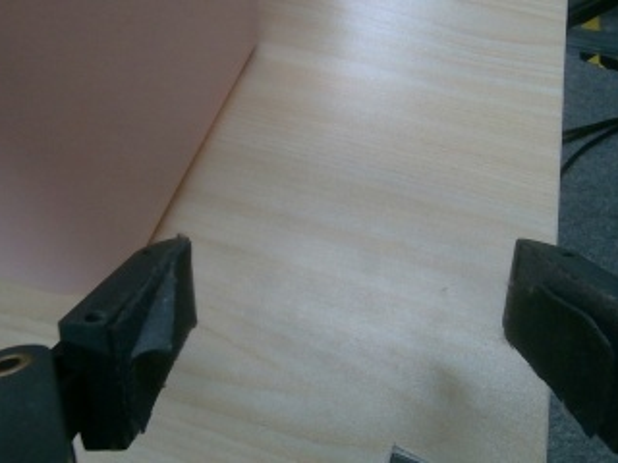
| camera range to the box wall located at (66, 126) | 9.5 cm |
| farther one between the spot at (400, 108) and the spot at (132, 166) | the spot at (400, 108) |
| camera-nearest of the spot at (70, 62) and the spot at (232, 110) | the spot at (70, 62) |
